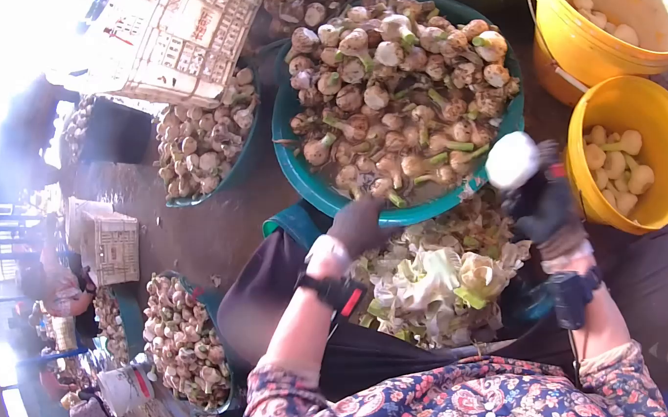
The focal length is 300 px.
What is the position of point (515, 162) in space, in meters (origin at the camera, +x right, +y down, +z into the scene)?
(0.190, -0.051, 0.276)

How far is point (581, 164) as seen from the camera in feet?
1.073

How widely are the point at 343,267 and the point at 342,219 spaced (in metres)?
0.074

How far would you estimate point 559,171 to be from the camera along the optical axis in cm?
28.0

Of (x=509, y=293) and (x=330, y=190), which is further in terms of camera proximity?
(x=330, y=190)

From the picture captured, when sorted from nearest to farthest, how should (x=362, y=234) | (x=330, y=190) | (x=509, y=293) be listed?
(x=362, y=234)
(x=509, y=293)
(x=330, y=190)

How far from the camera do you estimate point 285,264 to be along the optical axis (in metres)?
0.530

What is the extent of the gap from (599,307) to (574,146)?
0.248 meters

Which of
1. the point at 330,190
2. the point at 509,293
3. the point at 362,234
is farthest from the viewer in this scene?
the point at 330,190

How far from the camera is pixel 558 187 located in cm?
28.0

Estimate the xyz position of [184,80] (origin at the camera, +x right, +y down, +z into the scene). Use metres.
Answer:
(-0.347, -0.280, 0.574)

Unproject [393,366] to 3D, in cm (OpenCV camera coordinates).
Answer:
(9.4, 27.6, 46.9)

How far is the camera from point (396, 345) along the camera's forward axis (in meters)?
0.481

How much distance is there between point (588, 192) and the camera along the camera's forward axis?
12.88 inches

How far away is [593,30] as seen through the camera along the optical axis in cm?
24.7

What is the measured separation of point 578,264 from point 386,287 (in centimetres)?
37.3

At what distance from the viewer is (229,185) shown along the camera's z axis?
1026mm

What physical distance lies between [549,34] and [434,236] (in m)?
0.455

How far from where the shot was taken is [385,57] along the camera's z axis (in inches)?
20.14

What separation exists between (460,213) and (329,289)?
33.6 centimetres

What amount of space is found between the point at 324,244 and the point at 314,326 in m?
0.108
